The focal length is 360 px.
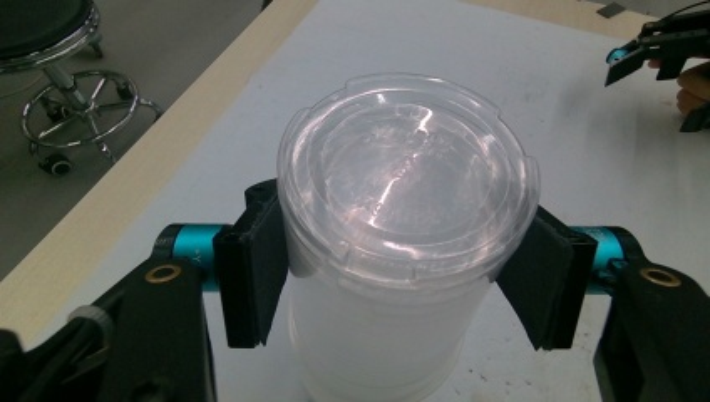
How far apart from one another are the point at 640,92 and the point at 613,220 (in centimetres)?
19.6

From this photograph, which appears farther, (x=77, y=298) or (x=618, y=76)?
(x=618, y=76)

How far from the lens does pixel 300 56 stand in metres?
0.426

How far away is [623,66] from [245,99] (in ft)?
1.220

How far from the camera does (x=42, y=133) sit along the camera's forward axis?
1034 mm

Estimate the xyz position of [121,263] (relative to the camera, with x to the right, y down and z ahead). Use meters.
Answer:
(-0.182, 0.049, 0.281)

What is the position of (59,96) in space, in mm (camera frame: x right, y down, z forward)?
(-925, -328, 1127)

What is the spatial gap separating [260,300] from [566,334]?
2.73 inches

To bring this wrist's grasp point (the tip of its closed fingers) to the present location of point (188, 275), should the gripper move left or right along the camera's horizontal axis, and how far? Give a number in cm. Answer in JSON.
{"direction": "left", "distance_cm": 4.1}

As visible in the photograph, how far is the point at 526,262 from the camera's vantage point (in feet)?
0.295

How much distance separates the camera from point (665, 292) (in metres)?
0.064

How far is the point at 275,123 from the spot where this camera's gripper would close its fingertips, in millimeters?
282

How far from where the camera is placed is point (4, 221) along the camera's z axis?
40.15 inches

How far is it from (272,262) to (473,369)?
215mm

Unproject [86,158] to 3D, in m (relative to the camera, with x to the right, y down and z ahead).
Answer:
(-0.855, -0.136, 1.145)

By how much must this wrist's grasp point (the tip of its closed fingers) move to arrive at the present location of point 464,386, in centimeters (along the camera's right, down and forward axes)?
(6.4, 11.6, 12.9)

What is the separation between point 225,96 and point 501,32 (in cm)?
35.5

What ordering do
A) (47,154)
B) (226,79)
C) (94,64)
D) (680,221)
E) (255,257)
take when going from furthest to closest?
(94,64) > (47,154) > (226,79) > (680,221) > (255,257)

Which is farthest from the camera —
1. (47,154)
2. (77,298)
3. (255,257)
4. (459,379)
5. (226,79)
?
(47,154)

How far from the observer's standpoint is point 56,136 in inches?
44.20

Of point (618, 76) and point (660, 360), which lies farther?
point (618, 76)

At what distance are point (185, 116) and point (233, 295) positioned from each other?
373 millimetres

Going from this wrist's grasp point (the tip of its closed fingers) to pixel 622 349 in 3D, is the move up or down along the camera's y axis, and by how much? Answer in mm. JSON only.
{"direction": "down", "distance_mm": 20}

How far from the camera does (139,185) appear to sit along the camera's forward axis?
346 mm

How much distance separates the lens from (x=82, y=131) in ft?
3.763

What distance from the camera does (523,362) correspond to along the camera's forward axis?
0.251 meters

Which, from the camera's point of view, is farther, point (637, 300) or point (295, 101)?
point (295, 101)
